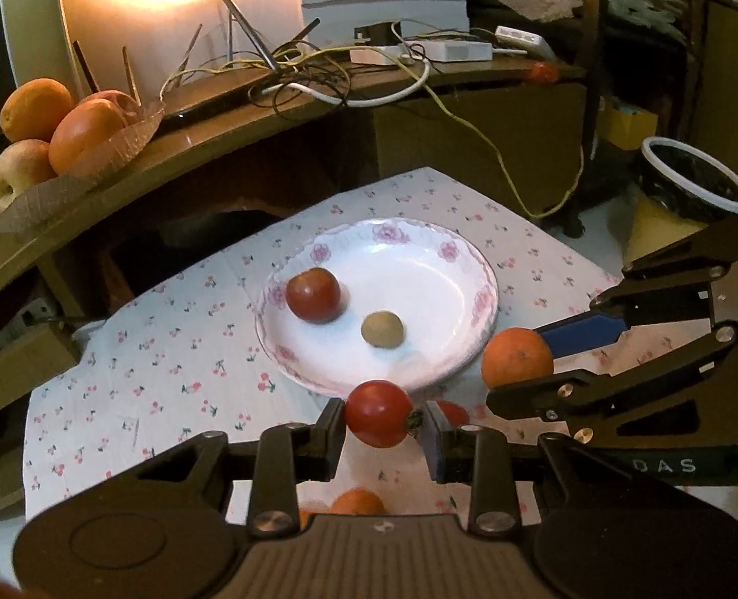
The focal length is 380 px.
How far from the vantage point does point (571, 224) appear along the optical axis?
30.23 inches

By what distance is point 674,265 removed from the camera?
0.412 feet

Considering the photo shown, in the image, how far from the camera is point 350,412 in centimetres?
14.3

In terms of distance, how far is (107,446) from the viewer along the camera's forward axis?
0.238 m

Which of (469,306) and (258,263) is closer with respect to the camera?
(469,306)

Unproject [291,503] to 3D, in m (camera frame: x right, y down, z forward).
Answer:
(-0.015, 0.039, 0.065)

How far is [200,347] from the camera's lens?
0.999 feet

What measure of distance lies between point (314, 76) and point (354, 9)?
33.5 cm

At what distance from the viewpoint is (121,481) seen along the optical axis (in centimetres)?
6.0

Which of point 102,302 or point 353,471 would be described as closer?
point 353,471

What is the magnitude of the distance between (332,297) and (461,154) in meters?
0.325

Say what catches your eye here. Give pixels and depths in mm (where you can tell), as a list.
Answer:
- red tomato (312, 294): 275 mm
- white flowered plate (447, 283): 304 mm
- cloth (176, 354): 301 mm
- small green-brown fruit (381, 330): 260 mm
- lined bin (696, 181)

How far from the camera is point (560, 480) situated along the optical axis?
69 mm

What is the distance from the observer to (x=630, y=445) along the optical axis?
79 millimetres

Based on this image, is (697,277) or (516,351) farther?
(516,351)

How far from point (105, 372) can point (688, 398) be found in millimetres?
410

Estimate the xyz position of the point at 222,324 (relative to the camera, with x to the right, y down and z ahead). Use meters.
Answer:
(-0.130, 0.022, 0.320)

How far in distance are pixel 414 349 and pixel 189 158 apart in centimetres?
26.9
